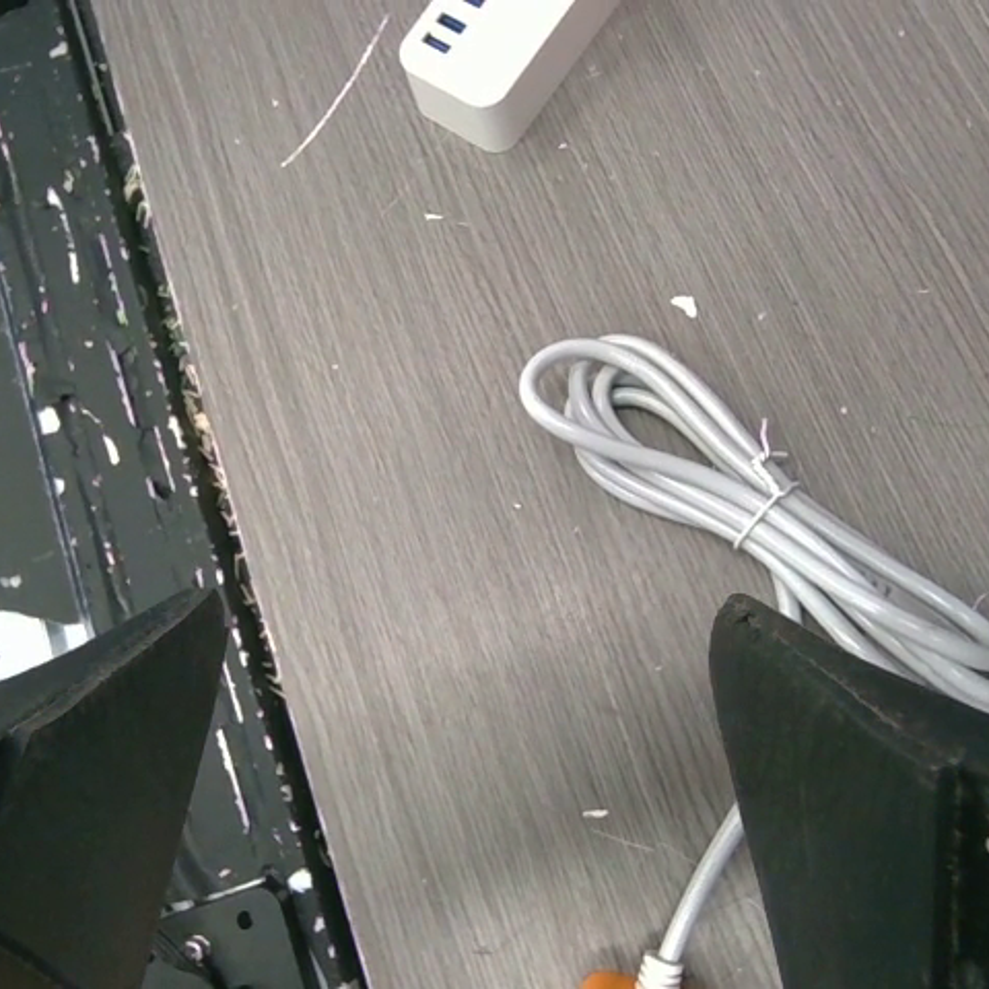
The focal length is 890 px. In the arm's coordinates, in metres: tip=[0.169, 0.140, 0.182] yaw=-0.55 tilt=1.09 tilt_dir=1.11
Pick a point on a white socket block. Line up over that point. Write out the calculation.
White socket block: at (491, 50)
Going straight down, the gripper lands at: (549, 657)
Gap right in the picture ≈ -0.014 m
Gap up in the picture ≈ 0.219 m
Picture right, in the arm's axes = (cos(yaw), sin(yaw)) = (cos(-0.55), sin(-0.55)) = (0.853, -0.523)
Picture up, in the arm's axes = (-sin(yaw), cos(yaw)) = (0.523, 0.853)
Move = gap right · picture right + gap up · picture up = -0.014 · (0.853, -0.523) + 0.219 · (0.523, 0.853) = (0.103, 0.194) m
New position = tip + move = (0.169, 0.140) + (0.103, 0.194) = (0.272, 0.334) m
Distance to move = √(0.103² + 0.194²) = 0.220 m
Lined up to begin with (within 0.02 m)? 0.220 ≥ 0.02, so no
